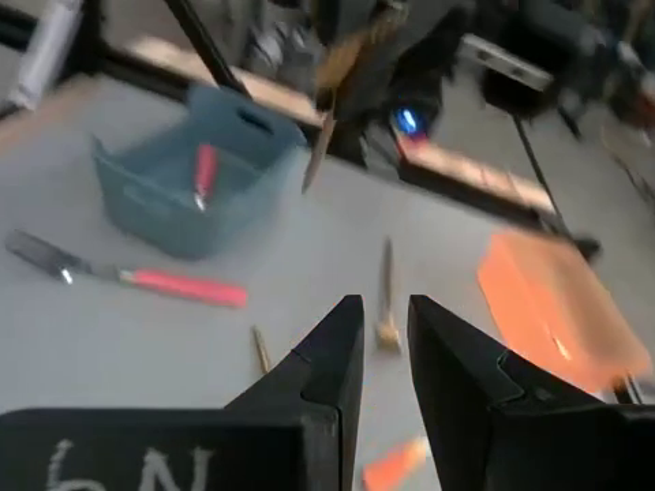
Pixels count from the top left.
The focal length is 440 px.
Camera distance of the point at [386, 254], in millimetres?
approx. 529 mm
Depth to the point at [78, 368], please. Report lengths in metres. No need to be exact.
approx. 0.33 m
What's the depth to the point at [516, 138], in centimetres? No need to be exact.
approx. 331 cm
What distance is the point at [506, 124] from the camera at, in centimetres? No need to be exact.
approx. 348 cm
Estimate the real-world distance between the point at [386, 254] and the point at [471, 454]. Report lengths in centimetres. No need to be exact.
approx. 46 cm
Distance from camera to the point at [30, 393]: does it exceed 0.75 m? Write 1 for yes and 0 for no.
0
